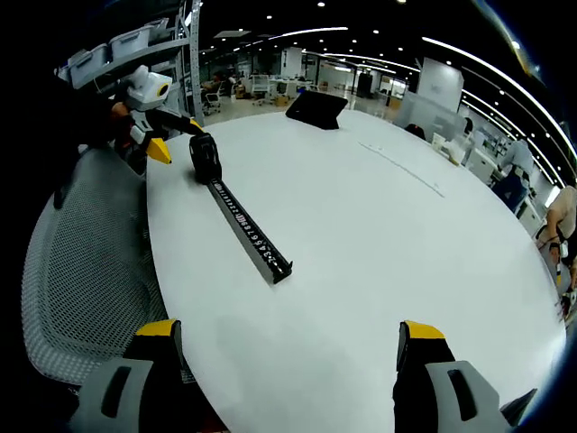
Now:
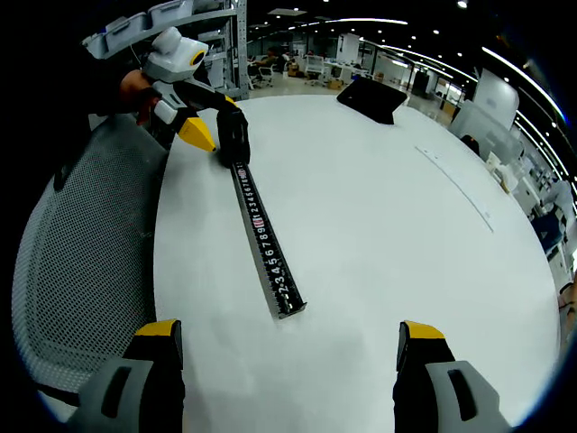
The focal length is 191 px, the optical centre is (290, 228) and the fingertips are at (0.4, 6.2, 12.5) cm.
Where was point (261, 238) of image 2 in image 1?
[253, 238]
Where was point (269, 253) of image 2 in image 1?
[262, 248]
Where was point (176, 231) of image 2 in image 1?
[170, 238]
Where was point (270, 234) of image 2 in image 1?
[260, 234]
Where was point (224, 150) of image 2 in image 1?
[198, 170]
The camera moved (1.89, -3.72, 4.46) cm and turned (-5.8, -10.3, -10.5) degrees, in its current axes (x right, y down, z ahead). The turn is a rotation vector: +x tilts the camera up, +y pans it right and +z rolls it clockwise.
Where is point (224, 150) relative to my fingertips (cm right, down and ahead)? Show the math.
In image 1: (198, 170)
Lens distortion: too large to triangulate
Depth ≈ 27.2 cm
Right of the camera ≈ -10.3 cm
Down from the camera ≈ -12.3 cm
From the fingertips = (right, down, depth) - fingertips = (-10.3, -12.3, 27.2) - (0.4, 6.2, 12.5) = (-10.7, -18.5, 14.7) cm
Between the fingers? no
